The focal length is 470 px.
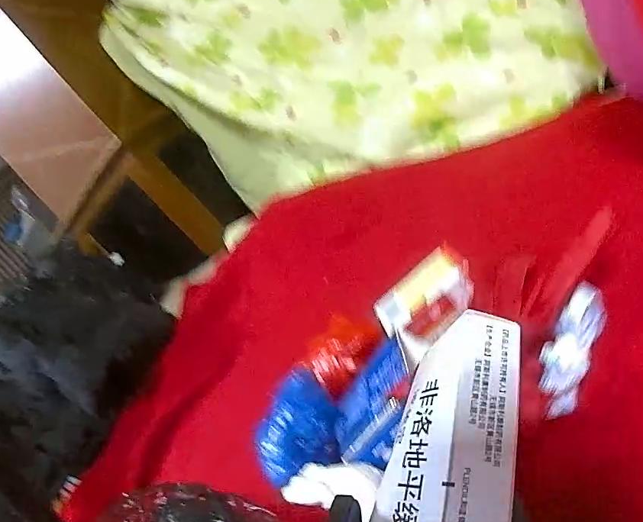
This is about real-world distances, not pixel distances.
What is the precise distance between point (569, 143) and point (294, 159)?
0.728 m

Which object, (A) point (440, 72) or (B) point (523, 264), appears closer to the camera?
(B) point (523, 264)

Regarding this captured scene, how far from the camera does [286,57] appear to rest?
0.993 m

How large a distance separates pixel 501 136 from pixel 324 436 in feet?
1.839

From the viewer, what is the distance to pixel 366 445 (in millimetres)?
281

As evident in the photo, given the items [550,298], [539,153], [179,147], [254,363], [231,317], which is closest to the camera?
[550,298]

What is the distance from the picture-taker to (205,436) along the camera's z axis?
586 millimetres

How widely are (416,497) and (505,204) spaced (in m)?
0.454

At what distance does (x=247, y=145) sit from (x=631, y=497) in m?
1.135

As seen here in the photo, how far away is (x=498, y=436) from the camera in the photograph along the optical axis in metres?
0.104

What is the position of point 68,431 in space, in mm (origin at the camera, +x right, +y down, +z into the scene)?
(-458, 257, 700)

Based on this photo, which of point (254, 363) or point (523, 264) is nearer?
point (523, 264)

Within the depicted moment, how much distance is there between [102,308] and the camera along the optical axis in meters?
0.922

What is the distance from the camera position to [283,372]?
55.5cm

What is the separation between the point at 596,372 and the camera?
254 mm

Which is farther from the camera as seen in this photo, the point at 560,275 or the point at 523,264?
the point at 523,264

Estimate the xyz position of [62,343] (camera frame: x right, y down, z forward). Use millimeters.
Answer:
(-468, 111, 740)

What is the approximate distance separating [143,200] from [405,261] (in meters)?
0.836

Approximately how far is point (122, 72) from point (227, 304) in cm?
82.5

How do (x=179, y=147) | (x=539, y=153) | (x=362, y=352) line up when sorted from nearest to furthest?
(x=362, y=352), (x=539, y=153), (x=179, y=147)

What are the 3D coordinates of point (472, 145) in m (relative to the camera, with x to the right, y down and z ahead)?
(0.226, -0.191, 0.703)

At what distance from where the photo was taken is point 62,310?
2.987ft

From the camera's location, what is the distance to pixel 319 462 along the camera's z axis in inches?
12.61
